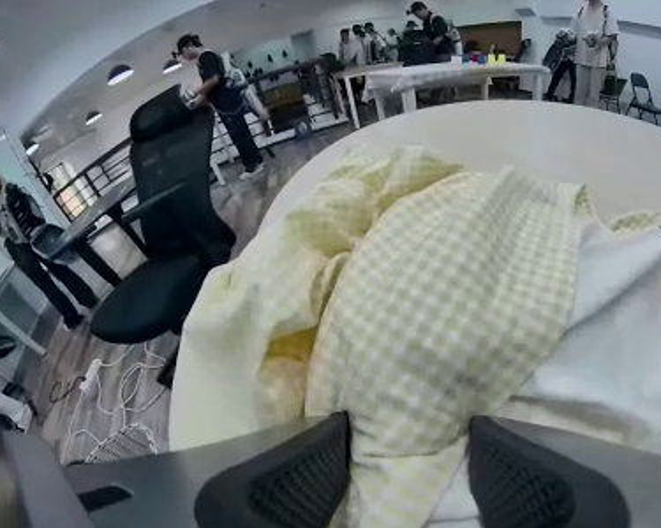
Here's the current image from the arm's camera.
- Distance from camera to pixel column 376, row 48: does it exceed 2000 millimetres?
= yes
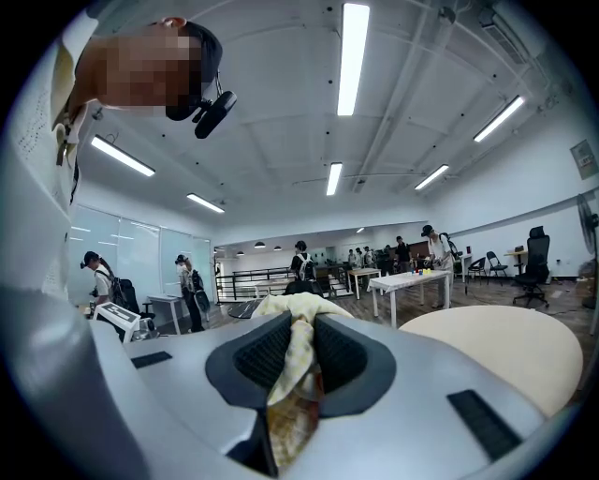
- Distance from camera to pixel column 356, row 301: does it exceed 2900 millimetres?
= yes
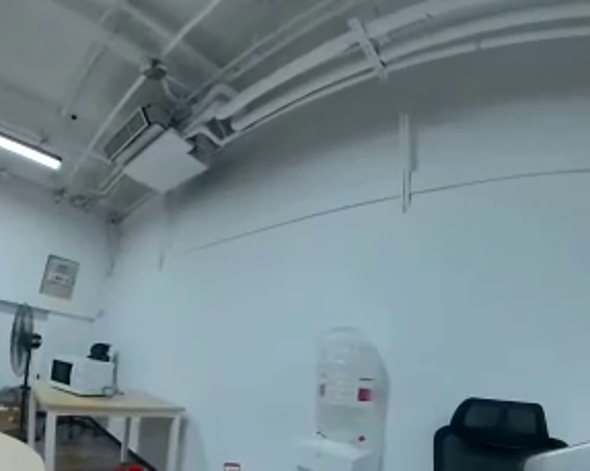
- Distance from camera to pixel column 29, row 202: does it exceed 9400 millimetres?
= no
